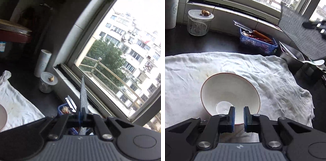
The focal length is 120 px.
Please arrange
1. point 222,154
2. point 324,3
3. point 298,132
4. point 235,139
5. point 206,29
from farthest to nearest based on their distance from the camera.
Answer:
1. point 324,3
2. point 206,29
3. point 235,139
4. point 298,132
5. point 222,154

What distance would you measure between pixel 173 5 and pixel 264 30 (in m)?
0.415

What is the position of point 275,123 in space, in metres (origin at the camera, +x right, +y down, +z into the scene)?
(0.026, 0.037, 0.096)

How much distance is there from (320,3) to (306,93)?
1.793 feet

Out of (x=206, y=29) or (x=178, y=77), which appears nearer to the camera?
(x=178, y=77)

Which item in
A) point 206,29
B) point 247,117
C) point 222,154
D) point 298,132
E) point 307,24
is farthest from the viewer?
point 206,29

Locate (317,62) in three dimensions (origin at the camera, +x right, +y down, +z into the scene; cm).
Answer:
(33.5, -8.2, 47.4)

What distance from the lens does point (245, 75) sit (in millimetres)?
362

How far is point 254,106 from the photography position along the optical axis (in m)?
0.234

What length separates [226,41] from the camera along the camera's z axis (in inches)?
18.52

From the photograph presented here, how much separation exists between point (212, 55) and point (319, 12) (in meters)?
0.654

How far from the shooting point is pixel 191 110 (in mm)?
231

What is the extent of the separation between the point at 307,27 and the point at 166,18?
500 millimetres

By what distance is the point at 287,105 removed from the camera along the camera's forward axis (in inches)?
13.49

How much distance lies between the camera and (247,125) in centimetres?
9.9

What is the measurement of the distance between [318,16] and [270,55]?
428 mm

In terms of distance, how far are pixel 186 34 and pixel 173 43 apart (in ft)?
0.264

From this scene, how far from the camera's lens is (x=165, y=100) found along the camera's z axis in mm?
215

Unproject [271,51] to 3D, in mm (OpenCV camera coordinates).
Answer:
(114, -124, 500)

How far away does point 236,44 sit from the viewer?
0.482 metres

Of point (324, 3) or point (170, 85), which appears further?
point (324, 3)

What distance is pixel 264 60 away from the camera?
1.478 ft

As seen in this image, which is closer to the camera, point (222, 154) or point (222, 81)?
point (222, 154)
